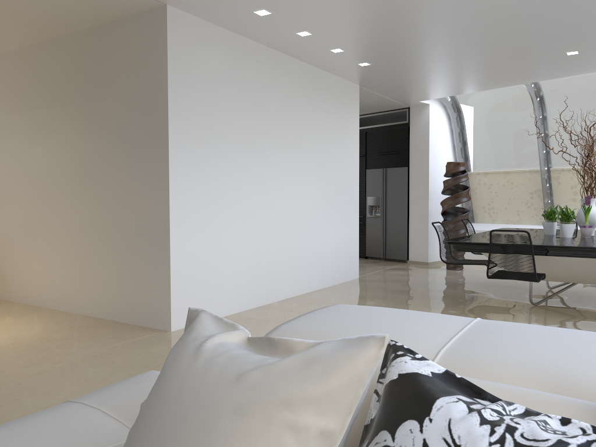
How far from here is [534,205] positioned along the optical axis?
30.4ft

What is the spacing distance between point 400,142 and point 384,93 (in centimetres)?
156

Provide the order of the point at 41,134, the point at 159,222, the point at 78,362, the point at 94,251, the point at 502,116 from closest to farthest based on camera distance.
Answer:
the point at 78,362 < the point at 159,222 < the point at 94,251 < the point at 41,134 < the point at 502,116

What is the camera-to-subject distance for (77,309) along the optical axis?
5.41m

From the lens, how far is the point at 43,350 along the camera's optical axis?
4.07 metres

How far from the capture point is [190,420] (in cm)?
84

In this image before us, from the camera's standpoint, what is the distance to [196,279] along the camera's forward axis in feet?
16.1

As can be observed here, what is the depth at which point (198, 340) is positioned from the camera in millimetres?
1045

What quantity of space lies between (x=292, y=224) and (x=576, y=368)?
5.31 m

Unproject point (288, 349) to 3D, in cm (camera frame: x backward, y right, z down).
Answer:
(-94, -2, 23)

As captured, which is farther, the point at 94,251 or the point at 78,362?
the point at 94,251

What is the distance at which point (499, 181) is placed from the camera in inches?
378

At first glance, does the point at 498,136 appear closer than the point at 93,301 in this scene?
No

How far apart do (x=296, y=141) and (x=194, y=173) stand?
5.99 ft

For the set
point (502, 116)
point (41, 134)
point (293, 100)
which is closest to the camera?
point (41, 134)

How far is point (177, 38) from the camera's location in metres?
4.64

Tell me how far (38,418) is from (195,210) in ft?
10.9

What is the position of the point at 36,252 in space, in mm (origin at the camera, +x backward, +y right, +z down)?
(-5769, -2918, 329)

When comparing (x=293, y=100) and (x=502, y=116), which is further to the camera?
(x=502, y=116)

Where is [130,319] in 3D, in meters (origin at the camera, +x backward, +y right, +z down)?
(-4.95, -1.61, 0.92)

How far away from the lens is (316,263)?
6.79 metres

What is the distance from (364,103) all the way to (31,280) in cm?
601

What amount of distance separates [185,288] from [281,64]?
2.87 meters
